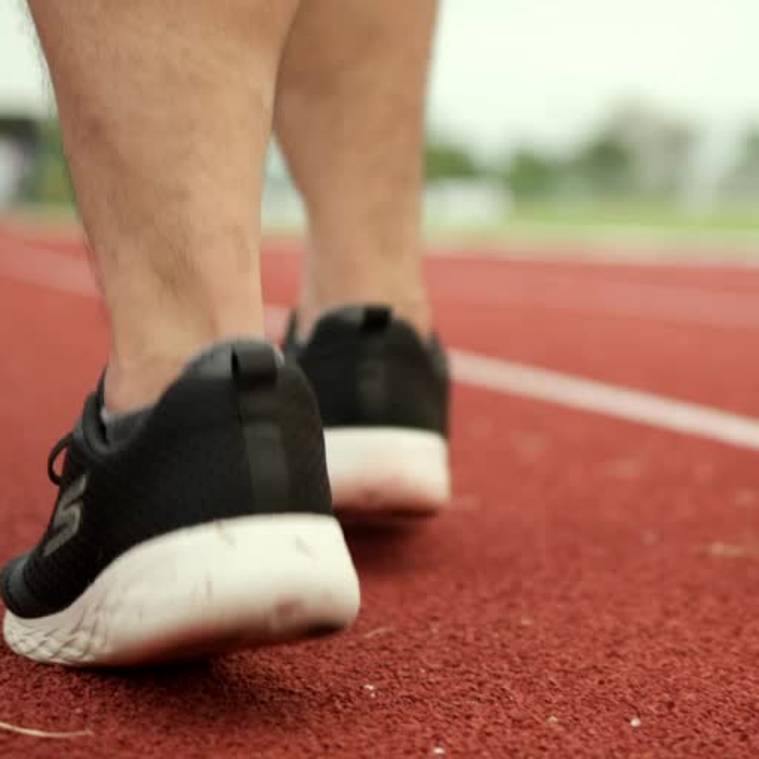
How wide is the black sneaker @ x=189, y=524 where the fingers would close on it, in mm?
roughly 115 mm
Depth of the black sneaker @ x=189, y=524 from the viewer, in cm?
64 cm or so.
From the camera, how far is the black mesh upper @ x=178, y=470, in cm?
Looks like 65 cm.
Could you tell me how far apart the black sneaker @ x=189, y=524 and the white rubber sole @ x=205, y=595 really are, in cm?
About 3 cm, straight-line.
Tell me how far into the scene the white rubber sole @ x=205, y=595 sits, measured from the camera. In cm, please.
62 cm or so.
